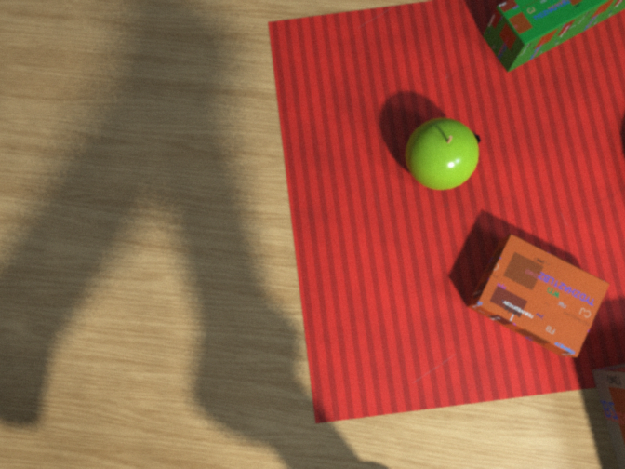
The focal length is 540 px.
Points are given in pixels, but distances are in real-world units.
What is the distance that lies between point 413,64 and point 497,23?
0.08 metres

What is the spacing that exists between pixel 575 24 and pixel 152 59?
381mm

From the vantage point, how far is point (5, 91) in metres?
0.51

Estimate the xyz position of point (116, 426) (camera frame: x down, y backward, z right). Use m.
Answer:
(0.157, -0.445, -0.160)

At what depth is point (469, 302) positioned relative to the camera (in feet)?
1.48

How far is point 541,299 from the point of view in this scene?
420mm

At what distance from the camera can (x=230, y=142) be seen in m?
0.49

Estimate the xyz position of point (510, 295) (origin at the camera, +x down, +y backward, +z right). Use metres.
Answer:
(0.048, -0.422, 0.155)

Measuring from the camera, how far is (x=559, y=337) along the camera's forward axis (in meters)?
0.41

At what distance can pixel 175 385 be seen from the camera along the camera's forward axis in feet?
1.48

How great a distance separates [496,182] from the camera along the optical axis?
473 millimetres

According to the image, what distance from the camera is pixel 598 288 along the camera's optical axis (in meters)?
0.42

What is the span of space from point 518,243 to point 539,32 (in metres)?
0.18
